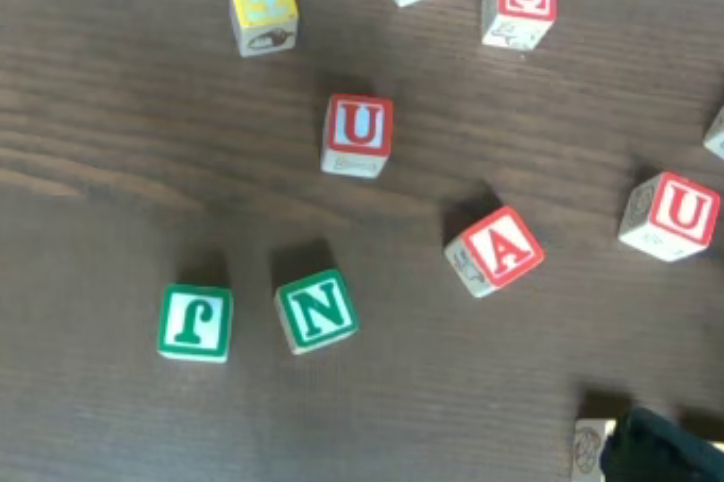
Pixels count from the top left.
Is the green-lettered cube at 196,313 on the gripper's right or left side?
Answer:
left
Quick one: depth of the green-lettered cube at 196,313 (centimeters)?
Answer:
30.2
What forward distance along the gripper's pointing direction separates the fingertips from the red-faced cube at 493,253 (centimeters)?
Answer:
20.4
Would a move to the left bring the gripper in line with the red-faced cube at 493,253? Yes or no?
Answer:
No.
